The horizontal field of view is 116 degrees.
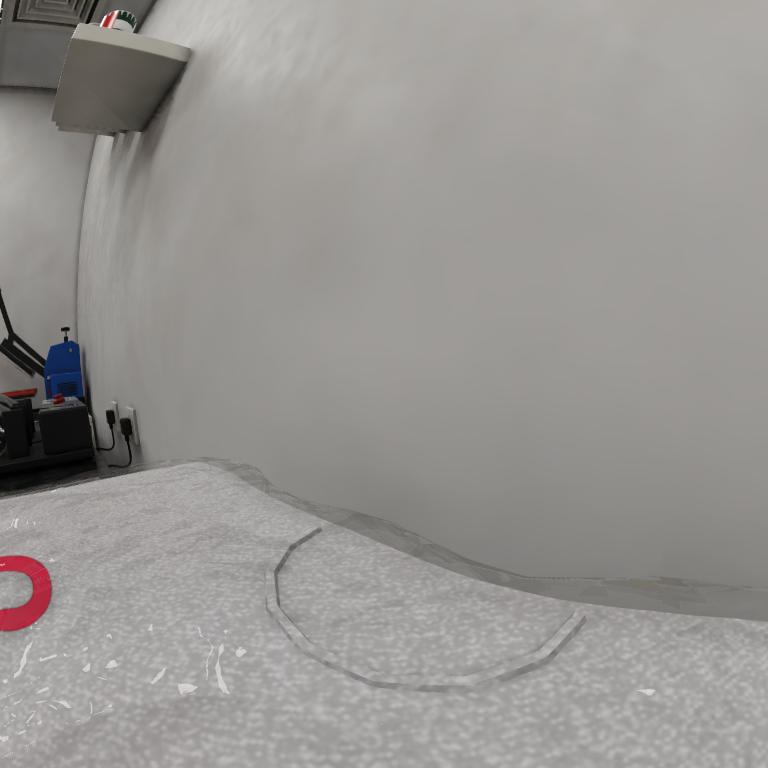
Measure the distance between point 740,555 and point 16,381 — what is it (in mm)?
2645

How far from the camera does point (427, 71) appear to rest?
19.8 centimetres

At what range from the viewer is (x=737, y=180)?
10.2 cm

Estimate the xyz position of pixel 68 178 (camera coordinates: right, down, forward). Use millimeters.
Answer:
(-1996, -1300, 1544)

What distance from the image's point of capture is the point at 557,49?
0.465 feet

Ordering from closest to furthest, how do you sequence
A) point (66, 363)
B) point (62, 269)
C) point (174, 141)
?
point (174, 141) < point (66, 363) < point (62, 269)

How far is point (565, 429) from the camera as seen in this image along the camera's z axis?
17.8cm

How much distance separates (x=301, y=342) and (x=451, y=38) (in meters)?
0.26

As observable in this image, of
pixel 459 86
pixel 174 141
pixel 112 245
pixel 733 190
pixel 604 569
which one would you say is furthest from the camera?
pixel 112 245

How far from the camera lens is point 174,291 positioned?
49.2 cm

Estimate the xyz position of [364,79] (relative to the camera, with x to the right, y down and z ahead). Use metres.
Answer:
(-0.015, -0.242, 0.232)

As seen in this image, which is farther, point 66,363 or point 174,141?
point 66,363

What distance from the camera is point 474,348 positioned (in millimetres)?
207

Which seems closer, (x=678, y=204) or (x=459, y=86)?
(x=678, y=204)

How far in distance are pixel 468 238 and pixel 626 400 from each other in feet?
0.40

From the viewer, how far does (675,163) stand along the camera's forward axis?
12.1 cm

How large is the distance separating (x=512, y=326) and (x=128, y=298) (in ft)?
2.76

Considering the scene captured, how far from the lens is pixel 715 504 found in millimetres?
127

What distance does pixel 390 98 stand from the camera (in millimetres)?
220

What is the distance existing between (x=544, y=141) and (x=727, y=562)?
0.24m

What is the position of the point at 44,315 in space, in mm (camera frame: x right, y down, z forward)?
(-1997, -403, 1564)

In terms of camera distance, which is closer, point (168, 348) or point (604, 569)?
point (604, 569)

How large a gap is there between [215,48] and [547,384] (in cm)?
70.5
